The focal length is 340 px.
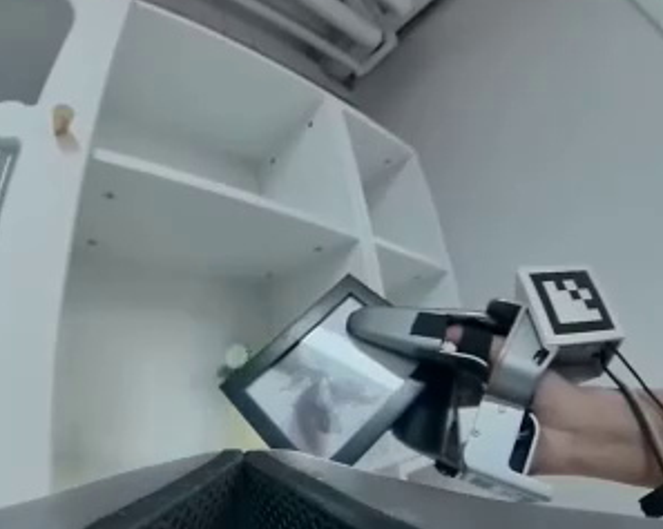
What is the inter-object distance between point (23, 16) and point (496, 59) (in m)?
1.34

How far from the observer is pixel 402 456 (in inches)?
17.12

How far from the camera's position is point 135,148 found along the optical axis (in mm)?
552

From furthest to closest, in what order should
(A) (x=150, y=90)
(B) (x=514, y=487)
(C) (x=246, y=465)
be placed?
(A) (x=150, y=90)
(B) (x=514, y=487)
(C) (x=246, y=465)

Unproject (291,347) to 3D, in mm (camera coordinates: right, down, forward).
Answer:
(-31, 66, 266)

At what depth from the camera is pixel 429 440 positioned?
23.5 centimetres

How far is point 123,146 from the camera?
536 mm

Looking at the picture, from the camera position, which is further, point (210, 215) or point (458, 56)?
point (458, 56)

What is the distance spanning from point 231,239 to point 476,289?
2.758ft

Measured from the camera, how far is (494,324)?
0.765 ft

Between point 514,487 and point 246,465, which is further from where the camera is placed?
point 514,487

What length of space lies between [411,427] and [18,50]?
51.4 centimetres

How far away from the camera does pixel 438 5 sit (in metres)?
1.29

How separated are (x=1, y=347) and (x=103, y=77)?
0.30 metres

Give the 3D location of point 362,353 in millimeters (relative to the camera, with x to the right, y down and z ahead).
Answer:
(26, 69, 262)

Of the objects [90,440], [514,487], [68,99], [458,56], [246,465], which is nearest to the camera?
[246,465]

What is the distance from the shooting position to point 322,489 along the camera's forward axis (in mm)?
80

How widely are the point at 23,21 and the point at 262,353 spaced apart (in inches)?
17.84

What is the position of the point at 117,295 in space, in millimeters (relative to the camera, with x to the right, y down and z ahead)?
(-322, 46, 441)

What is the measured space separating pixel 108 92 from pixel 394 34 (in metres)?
1.14

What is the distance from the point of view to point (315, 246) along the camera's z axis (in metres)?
0.53

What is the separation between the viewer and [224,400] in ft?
1.69

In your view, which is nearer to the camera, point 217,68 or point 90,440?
point 90,440
